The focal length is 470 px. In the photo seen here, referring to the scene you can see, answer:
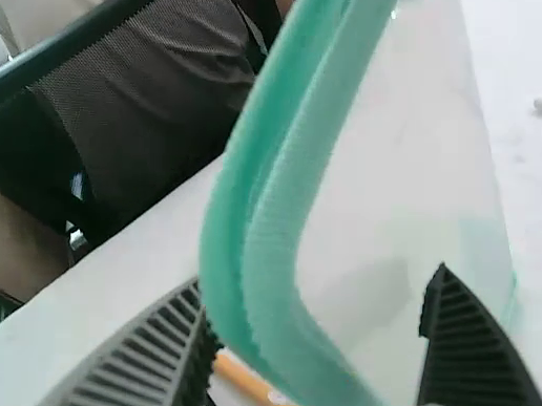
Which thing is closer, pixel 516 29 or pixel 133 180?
pixel 516 29

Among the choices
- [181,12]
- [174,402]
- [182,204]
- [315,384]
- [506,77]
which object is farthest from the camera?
[181,12]

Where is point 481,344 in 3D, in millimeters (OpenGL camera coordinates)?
(41, -28, -96)

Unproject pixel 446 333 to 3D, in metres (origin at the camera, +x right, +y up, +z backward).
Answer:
(0.037, -0.027, -0.102)

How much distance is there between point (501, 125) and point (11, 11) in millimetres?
758

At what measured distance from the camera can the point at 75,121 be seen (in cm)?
70.4

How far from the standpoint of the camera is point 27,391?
409mm

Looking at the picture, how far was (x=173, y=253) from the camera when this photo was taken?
44.9 centimetres

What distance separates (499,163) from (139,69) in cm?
54.0

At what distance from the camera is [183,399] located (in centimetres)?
9.2

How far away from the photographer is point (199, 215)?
0.470 metres

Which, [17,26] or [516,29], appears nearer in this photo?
[516,29]

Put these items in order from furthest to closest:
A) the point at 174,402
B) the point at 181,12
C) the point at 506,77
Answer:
the point at 181,12
the point at 506,77
the point at 174,402

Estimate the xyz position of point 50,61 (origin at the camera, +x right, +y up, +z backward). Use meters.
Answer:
(-0.242, 0.156, -0.512)

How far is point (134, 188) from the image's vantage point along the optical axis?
0.770 metres

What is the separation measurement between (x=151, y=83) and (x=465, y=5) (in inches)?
17.59

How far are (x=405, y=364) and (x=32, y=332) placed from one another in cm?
37.1

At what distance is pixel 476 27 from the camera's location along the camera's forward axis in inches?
18.42

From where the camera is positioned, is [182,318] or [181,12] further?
[181,12]

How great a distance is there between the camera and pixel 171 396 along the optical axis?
0.286 ft

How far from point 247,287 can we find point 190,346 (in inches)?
0.66

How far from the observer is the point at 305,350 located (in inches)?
4.27

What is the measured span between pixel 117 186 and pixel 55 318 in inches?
12.71
